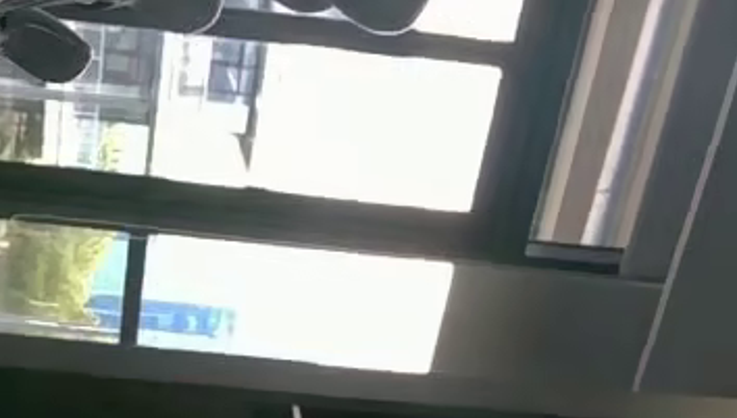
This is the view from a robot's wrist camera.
<question>What depth would a depth sensor at the camera report for the surface at (67, 188)? Tell me briefly.</question>
<answer>About 8.5 feet from the camera.</answer>
<question>the surface at (421, 73) further than 5 feet from cam</question>
<answer>yes</answer>
<question>how far away is the surface at (421, 73) from the surface at (140, 209)
Tell me briefly.</question>
<answer>Estimated: 2.9 feet.</answer>
